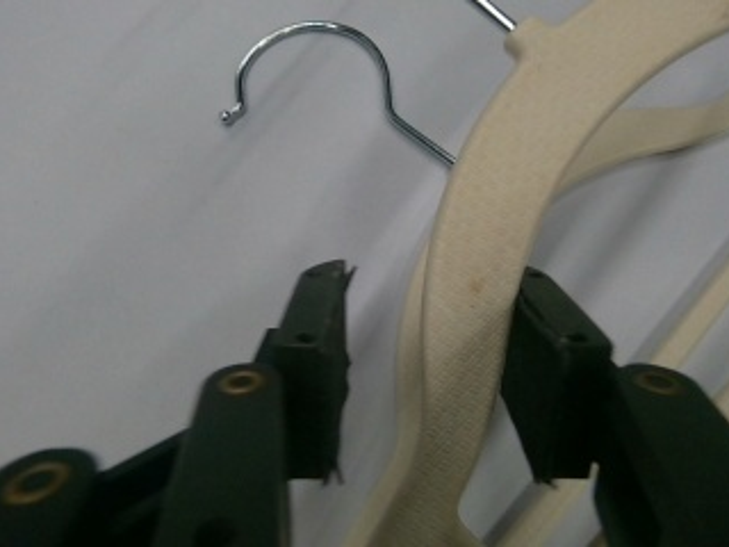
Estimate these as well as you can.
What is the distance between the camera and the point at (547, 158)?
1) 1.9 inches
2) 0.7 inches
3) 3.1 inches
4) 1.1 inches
3
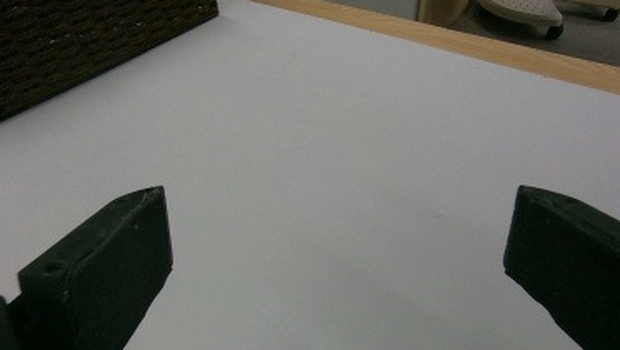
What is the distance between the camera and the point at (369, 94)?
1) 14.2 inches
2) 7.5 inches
1
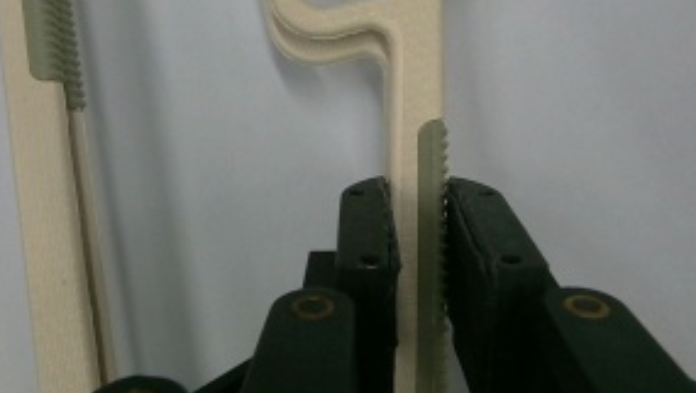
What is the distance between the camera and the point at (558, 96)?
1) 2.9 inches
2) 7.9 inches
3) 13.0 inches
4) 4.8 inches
4
